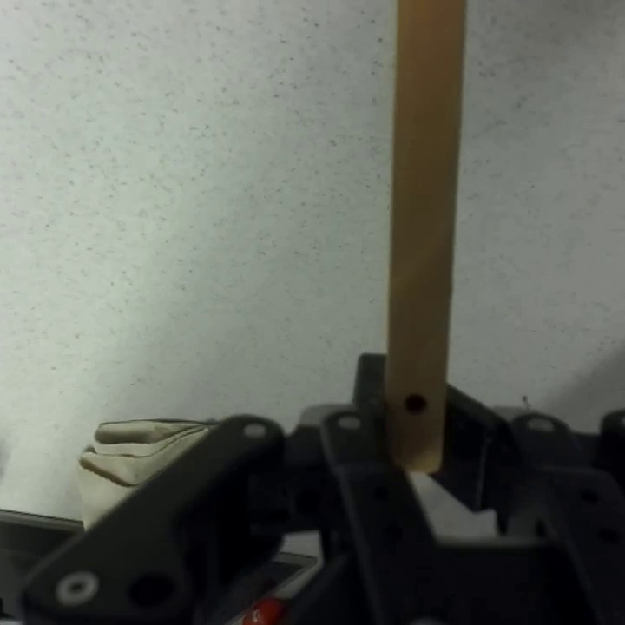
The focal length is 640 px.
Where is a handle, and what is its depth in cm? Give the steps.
Pixel: (424, 218)
Edge pixels: (390, 235), (454, 237)
Size in pixels = √((454 - 390)² + (237 - 235)²) = 64 px
Physical size ≈ 1.2 cm
Distance = focal length × physical size / size in pixels = 640 × 1.2 / 64 = 12.0 cm
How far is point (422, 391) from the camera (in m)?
0.13
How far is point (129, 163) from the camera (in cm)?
33.3
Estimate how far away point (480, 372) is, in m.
0.48
